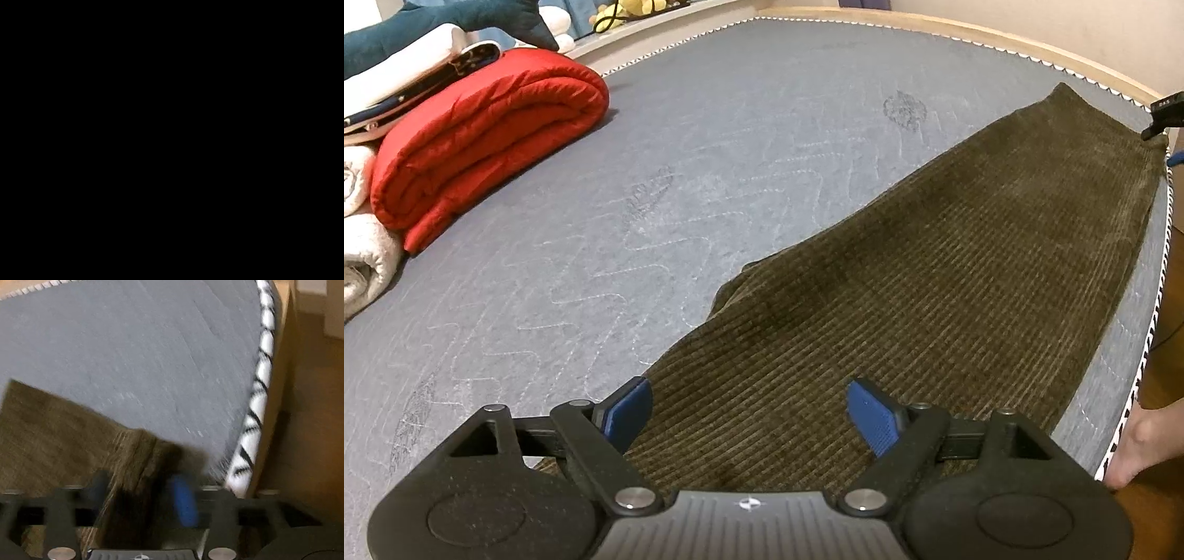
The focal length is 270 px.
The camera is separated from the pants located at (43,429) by 23.3 centimeters.
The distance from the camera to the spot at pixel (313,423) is 57.1 centimeters.
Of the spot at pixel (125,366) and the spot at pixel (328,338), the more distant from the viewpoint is the spot at pixel (328,338).
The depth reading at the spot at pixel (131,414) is 24.1 centimeters.
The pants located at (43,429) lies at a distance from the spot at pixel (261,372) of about 20.2 centimeters.
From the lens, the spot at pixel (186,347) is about 26.5 centimeters away.
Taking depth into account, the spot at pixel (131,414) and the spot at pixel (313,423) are 49.2 centimeters apart.
